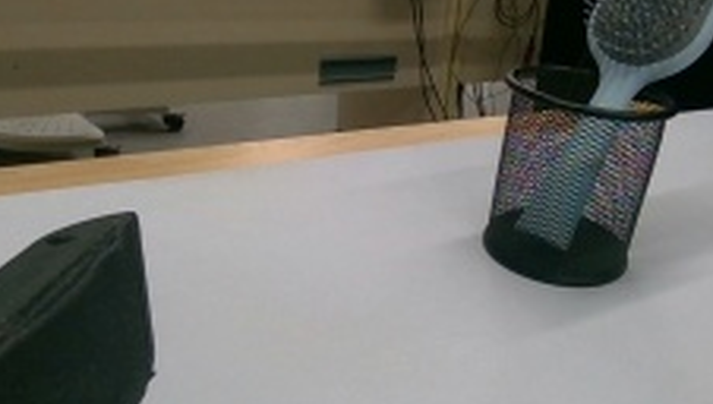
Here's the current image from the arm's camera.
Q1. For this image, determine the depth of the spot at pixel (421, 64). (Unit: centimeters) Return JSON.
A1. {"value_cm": 176.1}

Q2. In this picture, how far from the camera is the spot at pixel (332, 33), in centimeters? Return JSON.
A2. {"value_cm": 161.9}

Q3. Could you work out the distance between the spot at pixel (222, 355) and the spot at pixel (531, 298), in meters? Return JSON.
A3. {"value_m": 0.156}

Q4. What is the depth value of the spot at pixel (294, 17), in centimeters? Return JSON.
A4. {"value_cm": 155.8}

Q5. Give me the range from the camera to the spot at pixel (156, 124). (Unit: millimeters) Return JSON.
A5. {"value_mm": 2237}

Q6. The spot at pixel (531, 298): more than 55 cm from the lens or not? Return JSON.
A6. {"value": false}

